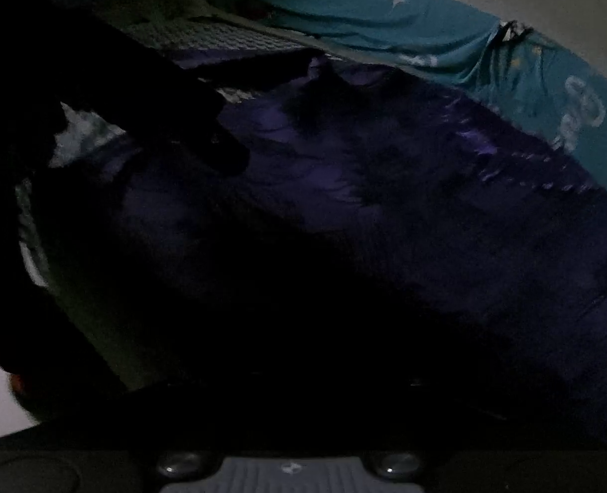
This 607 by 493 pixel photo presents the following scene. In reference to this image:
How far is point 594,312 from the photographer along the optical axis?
0.663ft

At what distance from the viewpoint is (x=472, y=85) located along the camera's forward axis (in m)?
0.509

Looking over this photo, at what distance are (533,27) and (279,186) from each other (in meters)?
0.604

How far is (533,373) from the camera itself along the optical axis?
0.159 meters

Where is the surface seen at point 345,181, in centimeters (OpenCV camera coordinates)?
(2.8, -4.3, 24.7)

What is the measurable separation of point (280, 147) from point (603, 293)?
0.909 ft

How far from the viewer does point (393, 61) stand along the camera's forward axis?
1.858 feet

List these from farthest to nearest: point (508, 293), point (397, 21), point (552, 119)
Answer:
1. point (397, 21)
2. point (552, 119)
3. point (508, 293)

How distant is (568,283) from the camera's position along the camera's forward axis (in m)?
0.221

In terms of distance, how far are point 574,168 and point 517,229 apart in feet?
0.830

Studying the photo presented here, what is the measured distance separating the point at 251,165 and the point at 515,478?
0.746 ft

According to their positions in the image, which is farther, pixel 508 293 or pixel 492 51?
pixel 492 51

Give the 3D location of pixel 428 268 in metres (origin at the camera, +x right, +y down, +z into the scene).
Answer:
(0.070, 0.012, 0.200)

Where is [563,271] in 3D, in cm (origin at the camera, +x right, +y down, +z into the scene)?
(19.5, 1.6, 23.0)

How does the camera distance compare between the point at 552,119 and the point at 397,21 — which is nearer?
the point at 552,119

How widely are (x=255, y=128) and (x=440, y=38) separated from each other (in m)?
0.429

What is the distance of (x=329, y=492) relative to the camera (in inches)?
1.97

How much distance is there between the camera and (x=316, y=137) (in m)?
0.289

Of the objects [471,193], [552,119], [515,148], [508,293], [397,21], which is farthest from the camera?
[397,21]

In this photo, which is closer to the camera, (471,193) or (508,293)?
(508,293)

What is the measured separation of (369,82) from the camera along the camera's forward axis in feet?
1.418

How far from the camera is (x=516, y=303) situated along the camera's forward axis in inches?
7.59

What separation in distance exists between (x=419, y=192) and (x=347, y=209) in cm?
7.0
